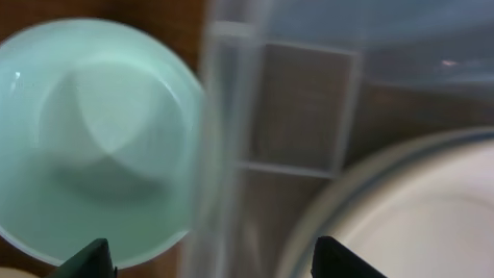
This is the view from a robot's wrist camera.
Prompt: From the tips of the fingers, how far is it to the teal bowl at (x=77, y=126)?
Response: ~14.3 cm

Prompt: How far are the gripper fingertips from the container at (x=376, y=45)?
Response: ~16.9 cm

